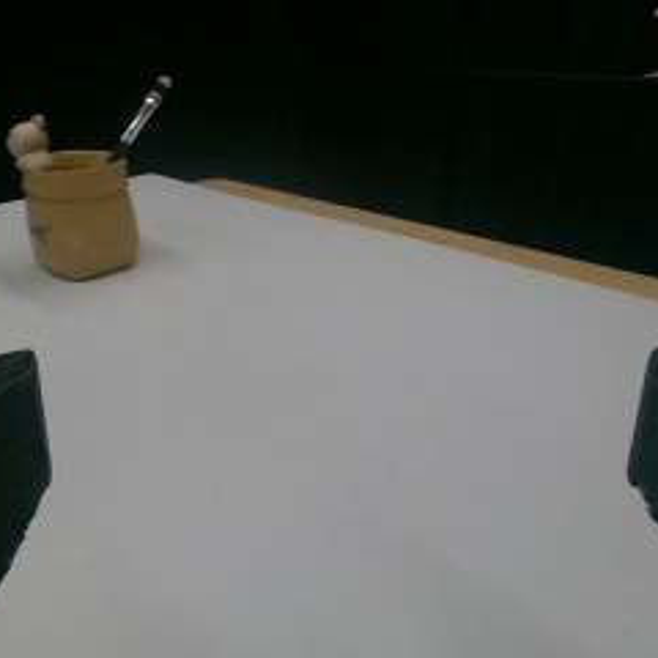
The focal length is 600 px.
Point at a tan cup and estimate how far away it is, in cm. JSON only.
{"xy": [83, 220], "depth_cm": 40.7}
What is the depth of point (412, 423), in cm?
26.8
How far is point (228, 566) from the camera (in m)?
0.197
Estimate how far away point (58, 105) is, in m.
0.759
